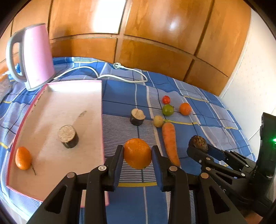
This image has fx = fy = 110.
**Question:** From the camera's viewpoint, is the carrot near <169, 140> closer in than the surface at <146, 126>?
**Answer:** yep

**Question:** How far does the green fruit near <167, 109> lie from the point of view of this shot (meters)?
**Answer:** Looks like 0.28 meters.

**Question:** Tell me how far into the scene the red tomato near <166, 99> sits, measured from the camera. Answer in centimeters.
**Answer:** Roughly 32 centimeters.

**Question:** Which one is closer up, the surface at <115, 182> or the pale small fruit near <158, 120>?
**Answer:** The surface at <115, 182>, it seems.

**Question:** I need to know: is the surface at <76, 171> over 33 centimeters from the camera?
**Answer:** nope

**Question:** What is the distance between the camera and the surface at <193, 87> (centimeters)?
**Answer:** Around 51 centimeters.

